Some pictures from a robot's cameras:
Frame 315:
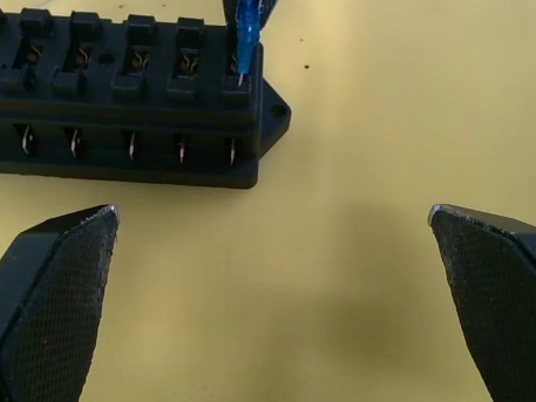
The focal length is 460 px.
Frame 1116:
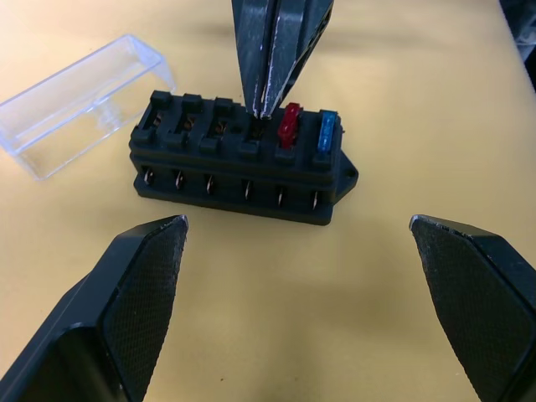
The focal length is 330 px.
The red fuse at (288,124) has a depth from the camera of 13.3 cm.
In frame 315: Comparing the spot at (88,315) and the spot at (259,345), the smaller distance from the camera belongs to the spot at (88,315).
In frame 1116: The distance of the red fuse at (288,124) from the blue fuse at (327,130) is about 1.6 cm.
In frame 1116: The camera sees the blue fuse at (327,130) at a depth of 13.2 cm.
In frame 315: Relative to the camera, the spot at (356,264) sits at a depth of 12.9 cm.
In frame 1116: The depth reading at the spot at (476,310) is 7.0 cm.
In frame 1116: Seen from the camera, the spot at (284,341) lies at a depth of 11.7 cm.
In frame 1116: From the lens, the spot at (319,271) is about 13.2 cm away.
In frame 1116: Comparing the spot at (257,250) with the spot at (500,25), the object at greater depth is the spot at (500,25).
